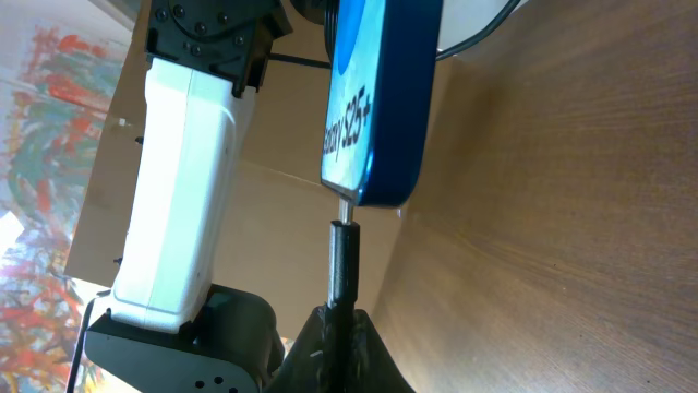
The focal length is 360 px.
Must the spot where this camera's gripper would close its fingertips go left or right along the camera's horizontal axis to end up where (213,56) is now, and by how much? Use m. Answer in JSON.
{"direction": "left", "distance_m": 0.077}

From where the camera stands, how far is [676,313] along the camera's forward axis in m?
0.243

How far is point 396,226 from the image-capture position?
934mm

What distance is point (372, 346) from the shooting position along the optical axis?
7.0 cm

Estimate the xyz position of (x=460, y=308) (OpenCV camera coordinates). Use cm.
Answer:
(16.8, 16.5, 51.4)

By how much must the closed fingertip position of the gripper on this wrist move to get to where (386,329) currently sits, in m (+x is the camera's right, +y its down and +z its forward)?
(0.091, 0.264, 0.694)

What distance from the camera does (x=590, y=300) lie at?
310 mm

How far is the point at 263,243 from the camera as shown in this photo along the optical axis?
917 mm

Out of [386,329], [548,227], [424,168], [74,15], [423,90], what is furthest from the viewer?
[74,15]

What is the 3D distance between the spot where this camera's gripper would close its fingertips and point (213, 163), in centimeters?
16.8

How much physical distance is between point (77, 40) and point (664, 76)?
2494 millimetres

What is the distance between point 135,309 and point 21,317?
2.523 m

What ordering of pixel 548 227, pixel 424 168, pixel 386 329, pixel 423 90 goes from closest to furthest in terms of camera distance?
1. pixel 423 90
2. pixel 548 227
3. pixel 386 329
4. pixel 424 168

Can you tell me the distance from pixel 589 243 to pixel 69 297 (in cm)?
254.5

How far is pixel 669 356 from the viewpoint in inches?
9.45

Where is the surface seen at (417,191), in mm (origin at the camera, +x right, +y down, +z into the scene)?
(174, -9, 867)

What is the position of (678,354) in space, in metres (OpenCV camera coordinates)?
(0.223, 0.106, 0.235)

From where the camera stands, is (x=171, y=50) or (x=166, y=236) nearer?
(x=171, y=50)

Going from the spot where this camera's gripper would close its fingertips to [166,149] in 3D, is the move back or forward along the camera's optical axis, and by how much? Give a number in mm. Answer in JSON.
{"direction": "forward", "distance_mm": 128}

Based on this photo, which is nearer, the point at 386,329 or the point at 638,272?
the point at 638,272

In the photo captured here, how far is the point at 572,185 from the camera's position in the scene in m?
0.376

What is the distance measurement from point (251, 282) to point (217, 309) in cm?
67.1

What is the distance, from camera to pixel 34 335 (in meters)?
2.009

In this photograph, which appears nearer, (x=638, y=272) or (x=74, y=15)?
(x=638, y=272)

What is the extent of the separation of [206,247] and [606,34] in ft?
1.532

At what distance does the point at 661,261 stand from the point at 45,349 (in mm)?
2770

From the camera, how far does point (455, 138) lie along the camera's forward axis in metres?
0.735
